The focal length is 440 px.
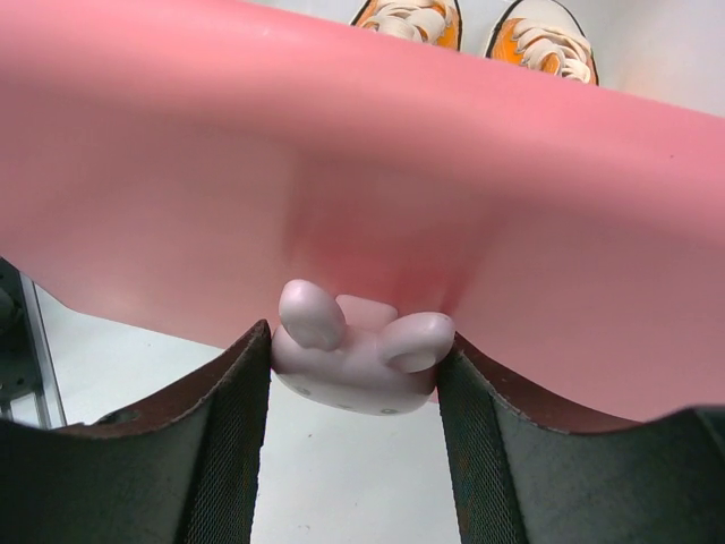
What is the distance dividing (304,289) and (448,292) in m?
0.042

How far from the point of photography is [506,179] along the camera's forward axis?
0.277ft

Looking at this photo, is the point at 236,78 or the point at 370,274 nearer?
the point at 236,78

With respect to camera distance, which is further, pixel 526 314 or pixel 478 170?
pixel 526 314

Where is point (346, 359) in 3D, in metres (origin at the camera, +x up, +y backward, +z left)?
(-0.024, -0.124, 0.004)

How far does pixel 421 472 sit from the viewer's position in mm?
444

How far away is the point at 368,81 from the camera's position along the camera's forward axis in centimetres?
8.2

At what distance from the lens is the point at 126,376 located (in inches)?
18.27

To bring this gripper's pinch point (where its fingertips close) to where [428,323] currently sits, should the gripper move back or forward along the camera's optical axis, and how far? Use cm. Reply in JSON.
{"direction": "back", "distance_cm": 3.7}

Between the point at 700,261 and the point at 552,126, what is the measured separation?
0.044 metres

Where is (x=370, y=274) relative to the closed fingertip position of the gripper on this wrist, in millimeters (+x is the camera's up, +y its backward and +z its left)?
(20, 23, -5)

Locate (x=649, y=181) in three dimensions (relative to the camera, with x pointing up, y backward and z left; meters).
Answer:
(0.017, -0.081, -0.054)

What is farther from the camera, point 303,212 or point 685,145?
point 303,212

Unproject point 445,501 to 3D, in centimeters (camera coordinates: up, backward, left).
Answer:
(-4.5, -8.7, -1.7)

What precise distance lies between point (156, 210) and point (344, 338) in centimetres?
6.4

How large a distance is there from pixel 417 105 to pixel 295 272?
0.226 ft

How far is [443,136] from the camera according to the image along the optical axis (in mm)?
83

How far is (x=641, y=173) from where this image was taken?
3.20 inches

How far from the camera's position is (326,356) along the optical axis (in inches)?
4.89

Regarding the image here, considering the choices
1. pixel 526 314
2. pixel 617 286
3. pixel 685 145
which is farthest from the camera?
pixel 526 314

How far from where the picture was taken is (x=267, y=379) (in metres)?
0.098

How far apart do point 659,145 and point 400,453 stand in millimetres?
429

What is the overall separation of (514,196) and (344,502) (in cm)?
41.4

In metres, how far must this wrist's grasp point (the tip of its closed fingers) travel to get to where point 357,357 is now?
0.025

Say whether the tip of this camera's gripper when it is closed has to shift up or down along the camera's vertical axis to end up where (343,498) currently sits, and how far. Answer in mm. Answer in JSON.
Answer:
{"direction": "down", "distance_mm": 197}

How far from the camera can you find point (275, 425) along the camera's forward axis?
0.099 m

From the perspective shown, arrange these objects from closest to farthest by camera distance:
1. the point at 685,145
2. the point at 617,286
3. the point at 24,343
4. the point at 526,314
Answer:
the point at 685,145 < the point at 617,286 < the point at 526,314 < the point at 24,343
